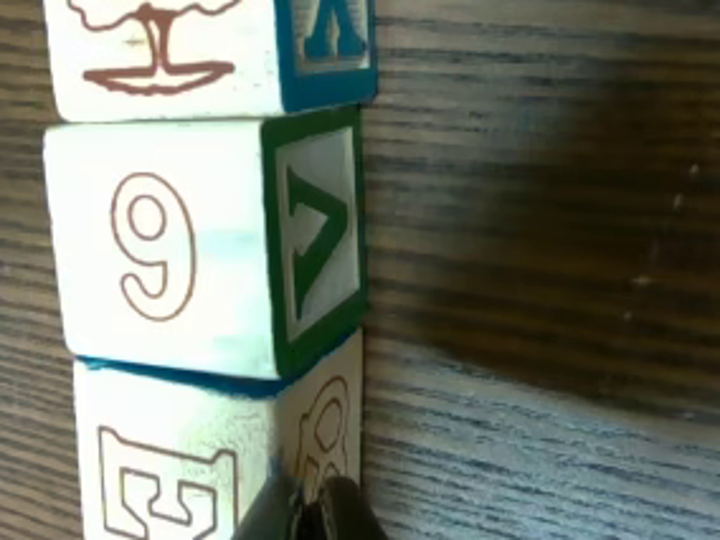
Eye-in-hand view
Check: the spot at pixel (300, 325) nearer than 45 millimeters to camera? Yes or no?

no

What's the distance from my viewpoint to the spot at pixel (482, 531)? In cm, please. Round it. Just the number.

12

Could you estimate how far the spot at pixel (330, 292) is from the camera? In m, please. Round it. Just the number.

0.11

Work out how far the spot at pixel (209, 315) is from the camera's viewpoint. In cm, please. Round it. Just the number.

9

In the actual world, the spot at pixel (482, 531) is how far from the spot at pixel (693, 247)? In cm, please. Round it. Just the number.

5

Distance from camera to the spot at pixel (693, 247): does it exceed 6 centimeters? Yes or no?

yes

